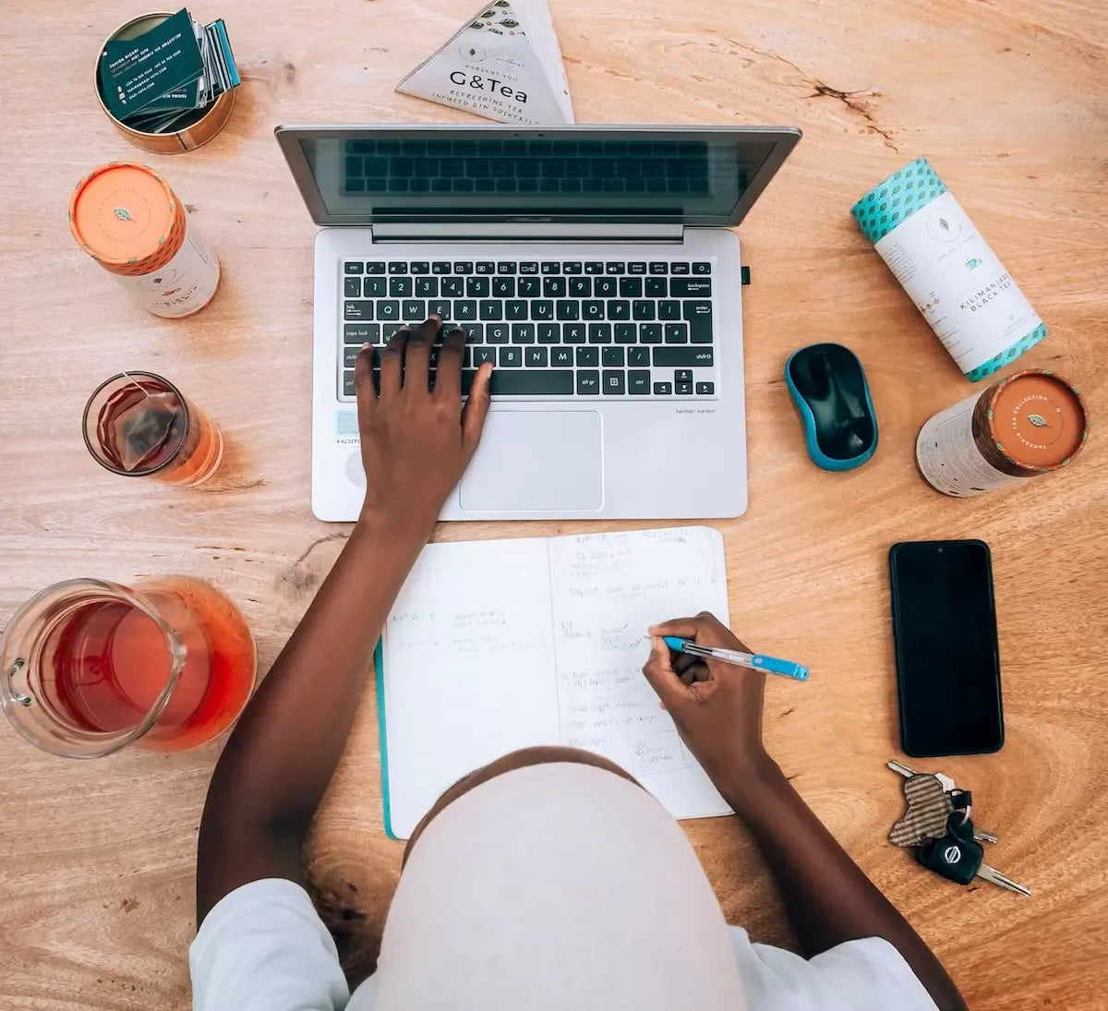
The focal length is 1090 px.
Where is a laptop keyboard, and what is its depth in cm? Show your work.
Position in the image: (547, 322)
Opposite edges: (344, 303), (714, 340)
Size in pixels = sqrt((714 - 344)^2 + (340 - 303)^2) = 372 px
Physical size: about 27.1 cm
Depth = focal length * physical size / size in pixels = 1090 * 27.1 / 372 = 79.4 cm
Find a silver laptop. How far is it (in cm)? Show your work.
Position in the image: (547, 304)
Opposite edges: (289, 166), (741, 388)
Size in pixels = sqrt((741 - 289)^2 + (388 - 166)^2) = 504 px
Physical size: about 36.7 cm
Depth = focal length * physical size / size in pixels = 1090 * 36.7 / 504 = 79.4 cm
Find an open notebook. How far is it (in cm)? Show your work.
Position in the image: (539, 659)
Opposite edges: (380, 716), (726, 596)
Size in pixels = sqrt((726 - 380)^2 + (716 - 596)^2) = 366 px
Physical size: about 26.2 cm
Depth = focal length * physical size / size in pixels = 1090 * 26.2 / 366 = 78.0 cm
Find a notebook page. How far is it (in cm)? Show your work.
Position in the image: (464, 667)
Opposite edges: (404, 838), (506, 541)
Size in pixels = sqrt((506 - 404)^2 + (838 - 541)^2) = 314 px
Physical size: about 22.4 cm
Depth = focal length * physical size / size in pixels = 1090 * 22.4 / 314 = 77.8 cm
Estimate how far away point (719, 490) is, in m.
0.798
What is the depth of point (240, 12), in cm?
80.9
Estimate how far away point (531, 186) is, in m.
0.760
